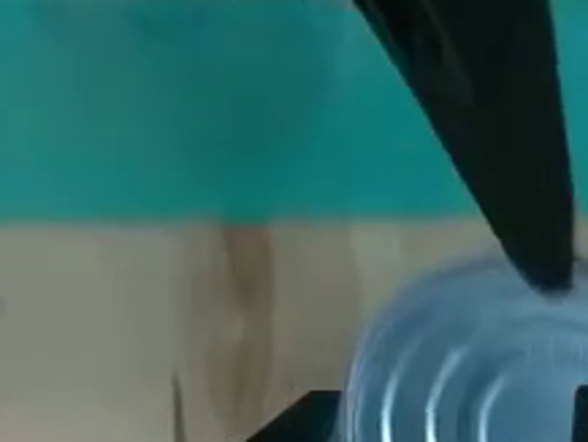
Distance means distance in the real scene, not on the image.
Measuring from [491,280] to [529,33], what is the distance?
0.070 metres

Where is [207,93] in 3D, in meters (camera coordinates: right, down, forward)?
(-0.017, -0.026, 0.185)

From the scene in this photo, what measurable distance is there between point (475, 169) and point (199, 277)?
0.110 meters

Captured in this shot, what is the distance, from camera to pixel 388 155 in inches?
8.19

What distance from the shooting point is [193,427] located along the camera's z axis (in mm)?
187

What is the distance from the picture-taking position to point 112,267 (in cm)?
21.3

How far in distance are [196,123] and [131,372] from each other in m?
0.056

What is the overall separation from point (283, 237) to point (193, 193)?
0.084 feet

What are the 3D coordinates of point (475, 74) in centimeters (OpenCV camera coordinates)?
(2.2, -1.7, 10.4)

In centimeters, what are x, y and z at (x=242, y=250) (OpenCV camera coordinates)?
(-1.2, 0.8, 22.0)

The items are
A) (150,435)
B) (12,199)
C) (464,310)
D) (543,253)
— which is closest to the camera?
(543,253)

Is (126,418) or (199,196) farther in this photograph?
(199,196)

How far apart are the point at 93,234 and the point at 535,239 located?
0.128m

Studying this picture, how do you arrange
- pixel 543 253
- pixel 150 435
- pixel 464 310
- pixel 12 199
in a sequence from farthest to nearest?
pixel 12 199, pixel 150 435, pixel 464 310, pixel 543 253

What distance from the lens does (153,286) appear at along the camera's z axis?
0.211m

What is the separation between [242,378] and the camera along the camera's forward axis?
19.6cm

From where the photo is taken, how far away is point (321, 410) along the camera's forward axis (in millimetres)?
96

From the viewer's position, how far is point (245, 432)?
0.187 meters

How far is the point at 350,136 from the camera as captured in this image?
20.1 centimetres

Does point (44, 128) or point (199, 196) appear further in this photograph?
point (199, 196)

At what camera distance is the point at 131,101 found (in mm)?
185

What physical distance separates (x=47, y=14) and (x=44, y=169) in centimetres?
4.5

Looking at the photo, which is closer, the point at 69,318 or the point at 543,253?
the point at 543,253
